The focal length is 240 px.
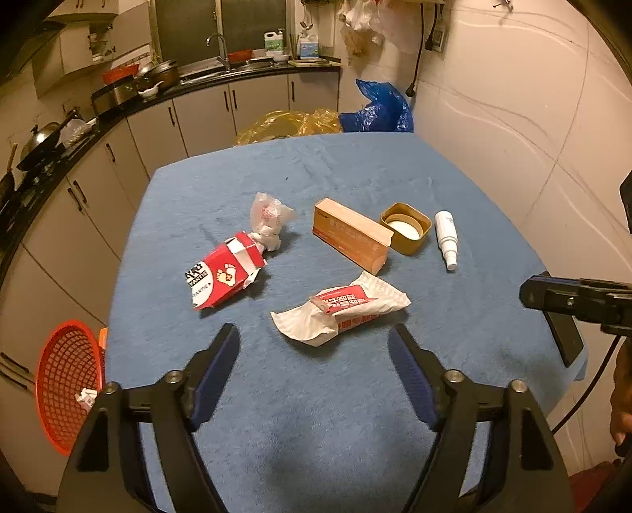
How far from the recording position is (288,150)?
1.601 feet

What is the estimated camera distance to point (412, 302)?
0.871 ft

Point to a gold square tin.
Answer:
[404,227]

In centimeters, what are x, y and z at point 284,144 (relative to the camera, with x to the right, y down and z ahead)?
(-6.8, -26.9, 50.6)

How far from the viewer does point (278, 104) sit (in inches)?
51.53

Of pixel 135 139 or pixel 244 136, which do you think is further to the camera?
pixel 135 139

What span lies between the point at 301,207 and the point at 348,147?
24.0 centimetres

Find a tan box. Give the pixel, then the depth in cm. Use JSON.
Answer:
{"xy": [350, 234], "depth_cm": 28.5}

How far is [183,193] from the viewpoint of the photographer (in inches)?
15.60

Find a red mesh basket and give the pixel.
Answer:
[65, 385]

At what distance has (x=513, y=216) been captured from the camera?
17.87 inches

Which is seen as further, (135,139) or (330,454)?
(135,139)

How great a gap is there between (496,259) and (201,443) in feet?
1.506

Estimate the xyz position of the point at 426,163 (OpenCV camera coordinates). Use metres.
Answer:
(0.255, -0.224, 0.478)

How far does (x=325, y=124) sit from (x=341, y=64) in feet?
2.552

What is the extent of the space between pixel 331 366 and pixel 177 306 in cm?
19.0

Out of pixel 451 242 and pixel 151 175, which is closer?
pixel 451 242

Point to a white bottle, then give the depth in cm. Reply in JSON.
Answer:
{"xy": [446, 238], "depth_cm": 30.1}

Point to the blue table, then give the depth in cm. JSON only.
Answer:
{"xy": [339, 169], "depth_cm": 44.0}

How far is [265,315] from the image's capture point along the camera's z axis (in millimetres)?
254

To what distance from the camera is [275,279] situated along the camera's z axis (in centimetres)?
28.3

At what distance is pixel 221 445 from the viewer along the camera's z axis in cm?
16.5

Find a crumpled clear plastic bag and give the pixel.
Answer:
[271, 220]
